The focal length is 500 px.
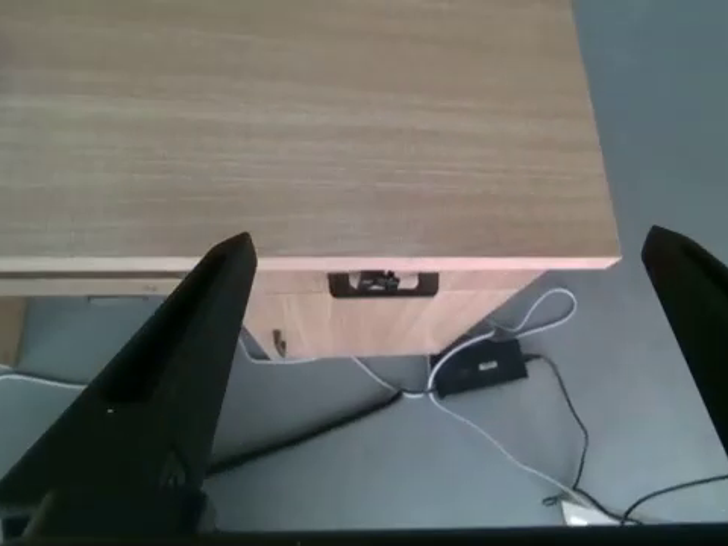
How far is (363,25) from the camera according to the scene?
466 millimetres

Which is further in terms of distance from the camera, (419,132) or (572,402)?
(572,402)

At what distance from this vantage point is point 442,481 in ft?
3.506

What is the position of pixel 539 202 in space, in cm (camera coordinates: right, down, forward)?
(15.7, -6.3, 42.8)

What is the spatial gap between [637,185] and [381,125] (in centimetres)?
119.2

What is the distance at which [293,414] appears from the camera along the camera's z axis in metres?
1.105

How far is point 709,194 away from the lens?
134.7 cm

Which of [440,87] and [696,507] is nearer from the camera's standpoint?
[440,87]

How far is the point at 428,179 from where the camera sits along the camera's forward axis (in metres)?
0.424

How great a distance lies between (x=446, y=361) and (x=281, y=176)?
2.747ft

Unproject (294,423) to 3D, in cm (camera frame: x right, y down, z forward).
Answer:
(-14.8, 33.1, 110.0)

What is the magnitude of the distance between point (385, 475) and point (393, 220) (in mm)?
816

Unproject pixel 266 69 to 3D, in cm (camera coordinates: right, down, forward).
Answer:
(-8.4, -17.9, 44.0)

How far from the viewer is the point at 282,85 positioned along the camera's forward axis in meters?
0.437

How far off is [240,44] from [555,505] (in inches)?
43.06

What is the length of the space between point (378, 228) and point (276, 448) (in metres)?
0.808

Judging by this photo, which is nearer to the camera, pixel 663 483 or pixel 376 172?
pixel 376 172

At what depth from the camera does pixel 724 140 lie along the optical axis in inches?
55.56

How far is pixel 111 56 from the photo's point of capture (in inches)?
16.80

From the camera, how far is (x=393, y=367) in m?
1.144

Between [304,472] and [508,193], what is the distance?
0.841m
